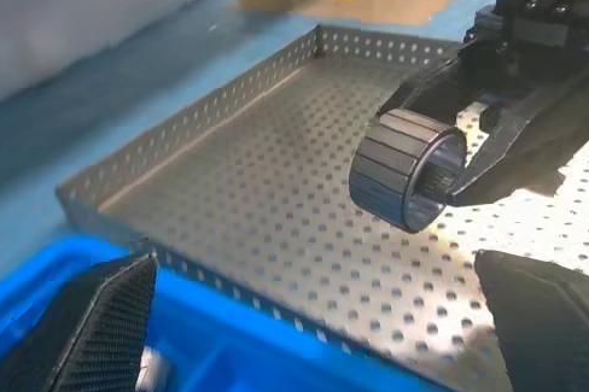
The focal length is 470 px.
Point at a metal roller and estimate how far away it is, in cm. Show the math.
Location: (410, 156)
Endpoints: (381, 218), (429, 119)
Span in the image = sqrt((429 - 381)^2 + (218 - 119)^2) = 110 px
Actual span: about 4.2 cm
Distance = focal length * actual span / span in the image = 470 * 4.2 / 110 = 17.9 cm
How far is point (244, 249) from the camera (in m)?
0.34
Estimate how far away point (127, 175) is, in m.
0.42
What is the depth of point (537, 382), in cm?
8.0
